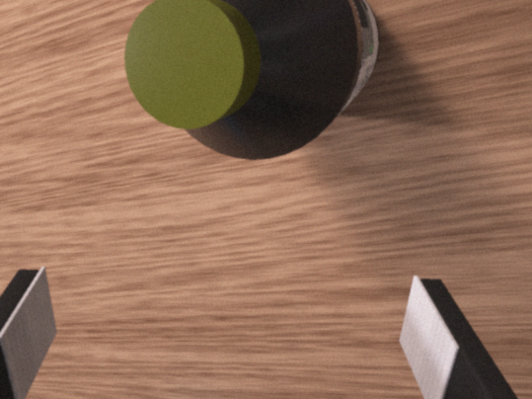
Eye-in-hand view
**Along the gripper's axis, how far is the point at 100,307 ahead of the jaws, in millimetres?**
187 mm

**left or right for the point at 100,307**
left

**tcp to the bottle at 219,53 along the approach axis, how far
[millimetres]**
11 mm

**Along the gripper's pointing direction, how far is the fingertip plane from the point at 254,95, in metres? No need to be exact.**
0.03 m

